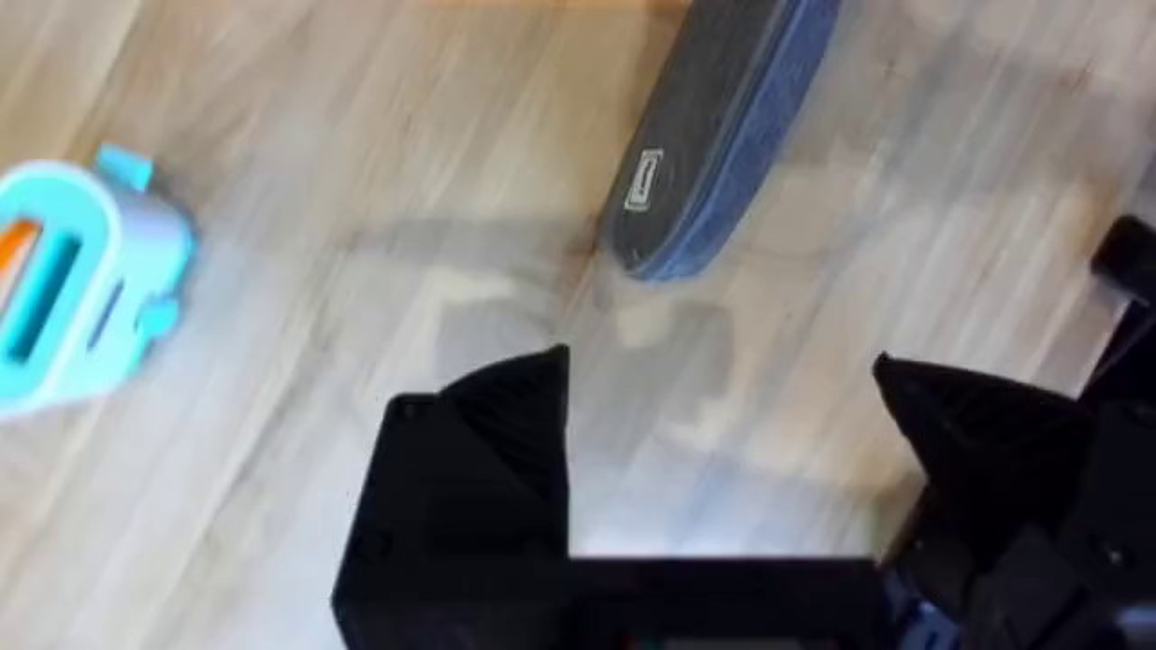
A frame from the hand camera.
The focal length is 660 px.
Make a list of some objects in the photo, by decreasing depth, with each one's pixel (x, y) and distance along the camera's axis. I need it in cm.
- dark blue fabric case: [730, 89], 35.6 cm
- turquoise toy toaster: [93, 264], 32.9 cm

